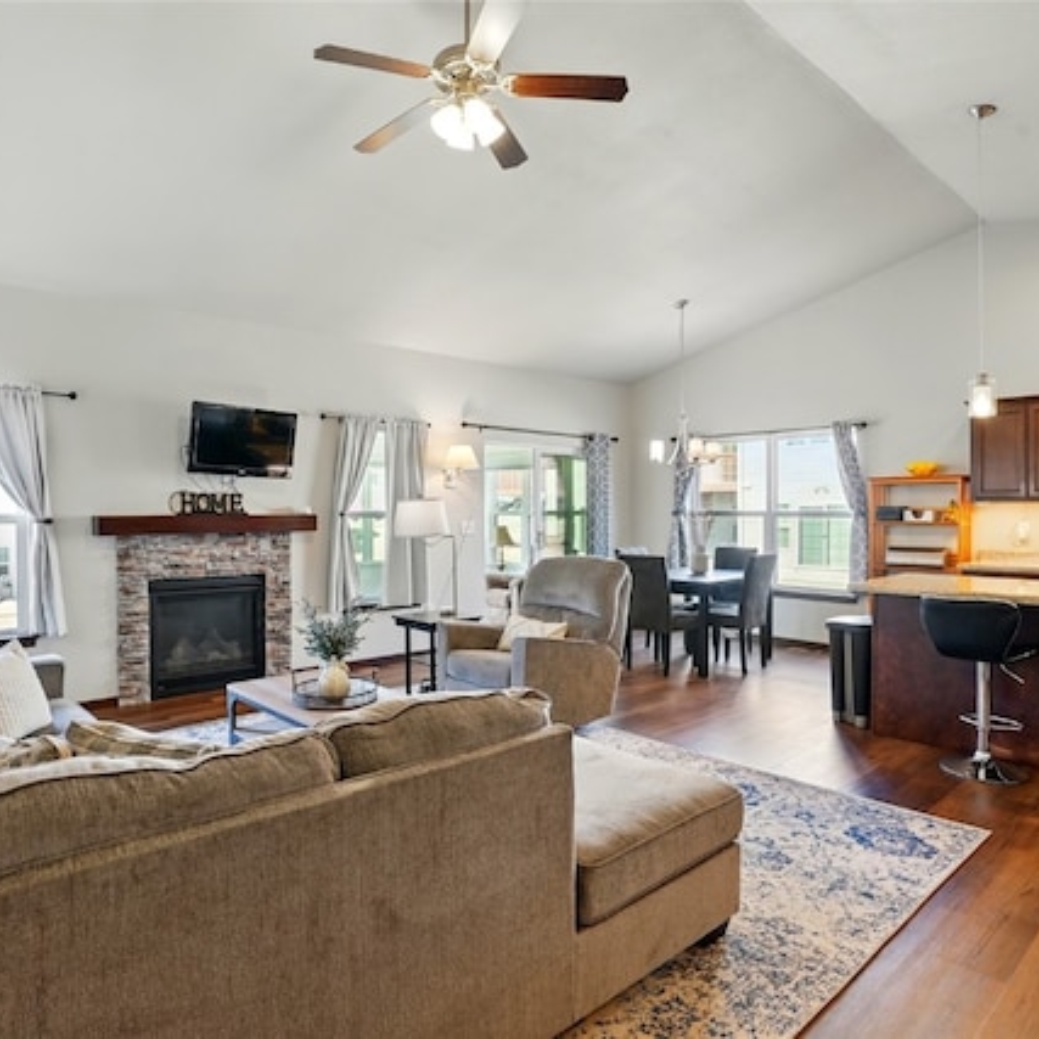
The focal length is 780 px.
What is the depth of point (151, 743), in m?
1.746
